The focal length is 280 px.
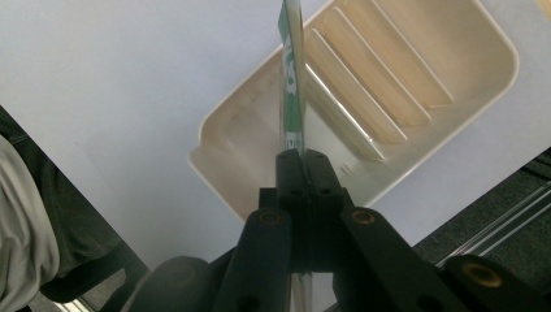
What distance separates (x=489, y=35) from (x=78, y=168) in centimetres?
41.4

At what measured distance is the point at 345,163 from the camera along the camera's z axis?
11.93 inches

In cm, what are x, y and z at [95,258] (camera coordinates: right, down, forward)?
(-32.6, 18.5, 51.0)

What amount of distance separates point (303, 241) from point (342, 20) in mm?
224

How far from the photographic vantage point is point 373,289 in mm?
55

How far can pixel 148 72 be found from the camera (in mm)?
301

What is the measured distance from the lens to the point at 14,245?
0.396 m

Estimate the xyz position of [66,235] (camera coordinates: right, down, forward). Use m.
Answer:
(-0.328, 0.125, 0.442)

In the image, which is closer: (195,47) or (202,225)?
(195,47)

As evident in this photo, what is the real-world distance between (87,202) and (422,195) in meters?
0.470

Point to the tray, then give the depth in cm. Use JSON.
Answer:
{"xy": [415, 59], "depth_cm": 24.7}

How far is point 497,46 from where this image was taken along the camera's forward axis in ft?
0.685

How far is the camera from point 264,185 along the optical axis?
1.018ft

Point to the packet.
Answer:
(291, 83)

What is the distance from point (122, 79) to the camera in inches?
11.94

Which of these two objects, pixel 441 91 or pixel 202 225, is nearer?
pixel 441 91

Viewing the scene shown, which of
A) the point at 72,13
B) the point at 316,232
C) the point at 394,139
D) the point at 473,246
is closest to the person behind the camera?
the point at 316,232

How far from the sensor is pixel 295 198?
8.4 centimetres

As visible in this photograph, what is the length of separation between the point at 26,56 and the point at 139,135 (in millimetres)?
147
